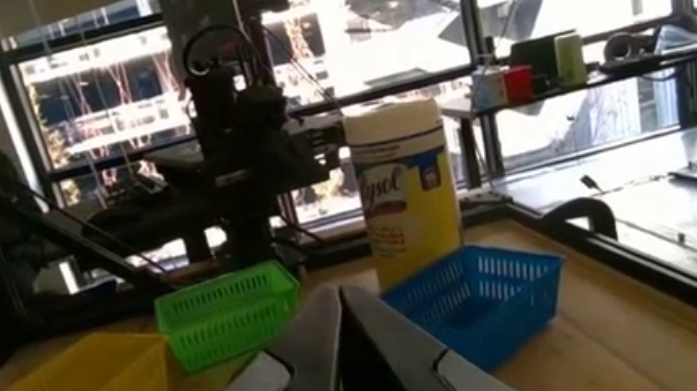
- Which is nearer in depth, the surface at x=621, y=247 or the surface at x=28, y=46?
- the surface at x=621, y=247
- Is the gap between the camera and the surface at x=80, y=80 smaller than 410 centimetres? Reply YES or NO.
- YES
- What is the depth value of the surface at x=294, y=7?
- 333 centimetres
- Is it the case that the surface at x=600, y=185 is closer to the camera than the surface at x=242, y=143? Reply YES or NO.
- NO
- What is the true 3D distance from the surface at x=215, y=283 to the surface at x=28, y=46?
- 312 centimetres
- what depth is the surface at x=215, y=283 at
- 62 centimetres
